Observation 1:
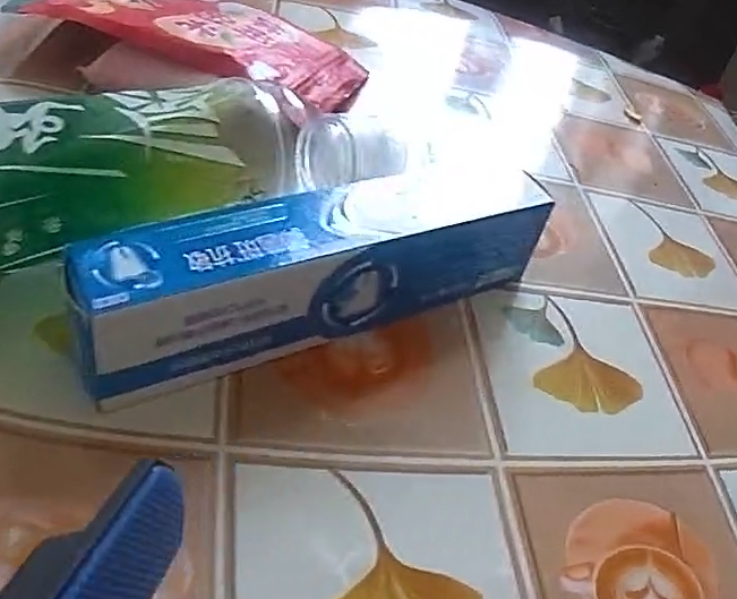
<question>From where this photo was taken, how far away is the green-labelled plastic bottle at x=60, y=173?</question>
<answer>20.2 cm</answer>
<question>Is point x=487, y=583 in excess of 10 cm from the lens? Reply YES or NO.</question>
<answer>YES</answer>
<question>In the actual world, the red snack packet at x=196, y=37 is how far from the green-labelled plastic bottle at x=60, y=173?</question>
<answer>16.0 cm</answer>
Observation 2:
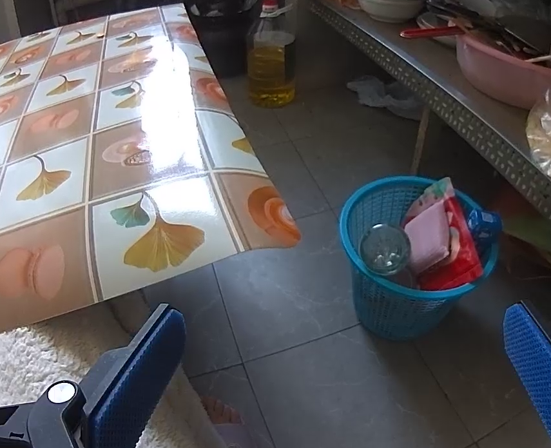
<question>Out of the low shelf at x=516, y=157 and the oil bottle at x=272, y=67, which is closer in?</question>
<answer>The low shelf</answer>
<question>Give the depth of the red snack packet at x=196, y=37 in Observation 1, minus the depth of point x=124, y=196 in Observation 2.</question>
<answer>6.5 cm</answer>
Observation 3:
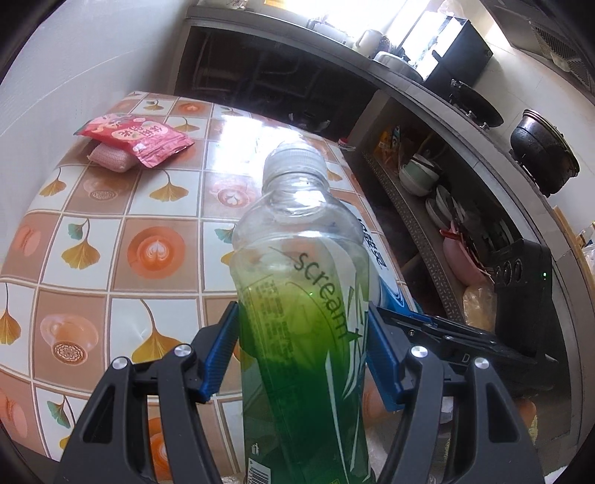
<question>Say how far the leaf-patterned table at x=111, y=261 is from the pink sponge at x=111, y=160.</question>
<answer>14.7 cm</answer>
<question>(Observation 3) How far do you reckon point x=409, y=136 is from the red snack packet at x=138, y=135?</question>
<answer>118.0 cm</answer>
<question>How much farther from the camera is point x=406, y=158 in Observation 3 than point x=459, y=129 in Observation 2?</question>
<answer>36.6 cm</answer>
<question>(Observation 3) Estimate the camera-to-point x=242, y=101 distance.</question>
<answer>119.9 cm</answer>
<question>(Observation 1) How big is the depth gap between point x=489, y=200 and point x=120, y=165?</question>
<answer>6.3 cm</answer>
